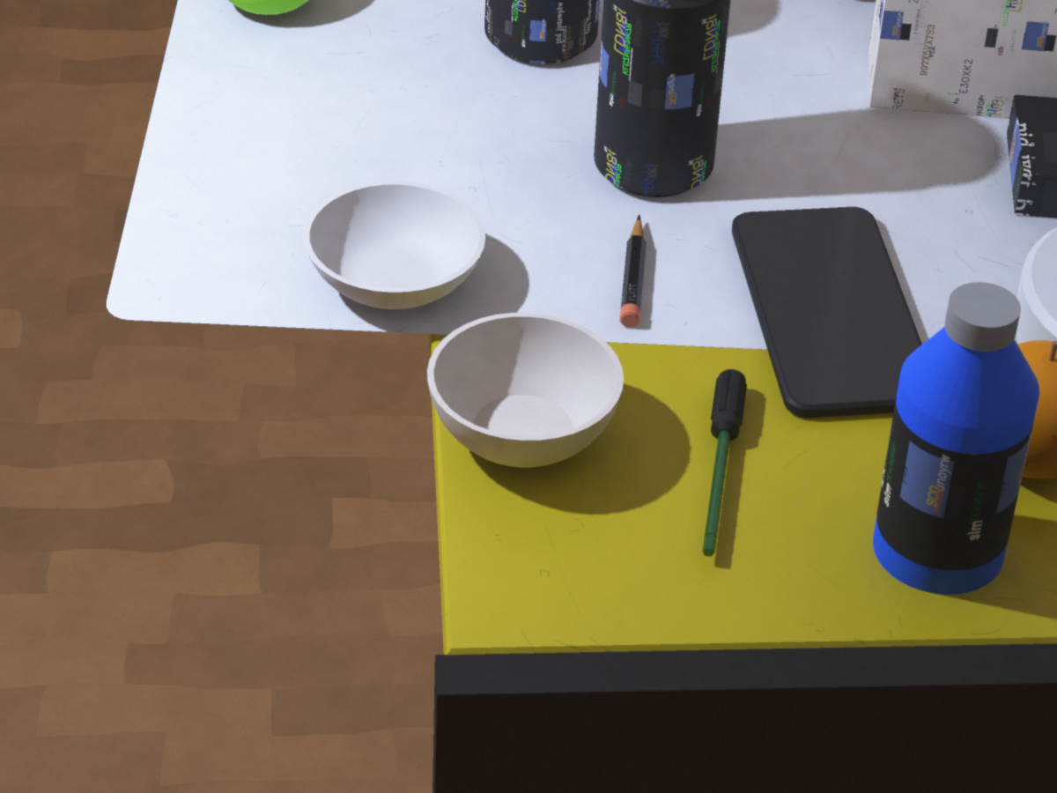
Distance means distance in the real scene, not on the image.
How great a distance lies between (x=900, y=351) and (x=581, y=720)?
1.229 feet

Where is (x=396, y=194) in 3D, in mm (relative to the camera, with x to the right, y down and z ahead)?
(-67, -102, 1348)

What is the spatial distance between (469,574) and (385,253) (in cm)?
22.9

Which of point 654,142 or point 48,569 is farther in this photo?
point 48,569

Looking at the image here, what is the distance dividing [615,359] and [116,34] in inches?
76.74

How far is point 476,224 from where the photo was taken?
4.342 ft

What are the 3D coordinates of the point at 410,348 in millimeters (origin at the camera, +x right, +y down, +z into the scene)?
(-118, -48, 2666)

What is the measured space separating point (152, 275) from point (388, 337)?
134.9 centimetres

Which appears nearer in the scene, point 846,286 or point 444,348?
point 444,348

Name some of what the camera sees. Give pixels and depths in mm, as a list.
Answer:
- screwdriver [724, 433]: 1240 mm
- phone [827, 307]: 1316 mm

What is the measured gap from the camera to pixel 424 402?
2.60 m

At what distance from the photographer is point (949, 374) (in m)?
1.11

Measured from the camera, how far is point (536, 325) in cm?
125.9

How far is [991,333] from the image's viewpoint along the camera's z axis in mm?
1100

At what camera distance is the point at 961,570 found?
117.0cm

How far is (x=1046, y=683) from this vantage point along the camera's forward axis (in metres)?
0.99

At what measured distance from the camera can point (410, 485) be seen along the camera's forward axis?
251.4cm

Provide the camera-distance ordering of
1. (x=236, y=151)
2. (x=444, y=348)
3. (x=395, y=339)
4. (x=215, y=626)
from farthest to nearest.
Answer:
(x=395, y=339), (x=215, y=626), (x=236, y=151), (x=444, y=348)
